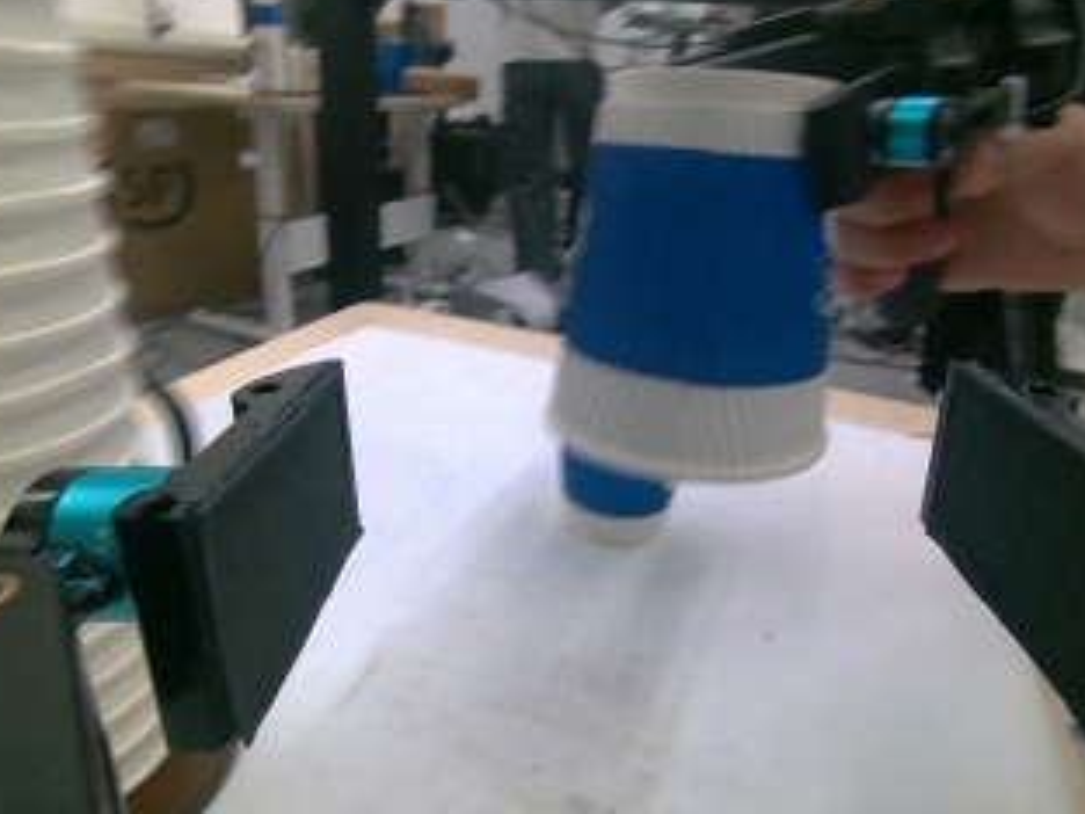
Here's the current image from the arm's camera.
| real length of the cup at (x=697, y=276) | 10.0 centimetres |
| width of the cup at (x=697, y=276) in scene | 6.6 centimetres |
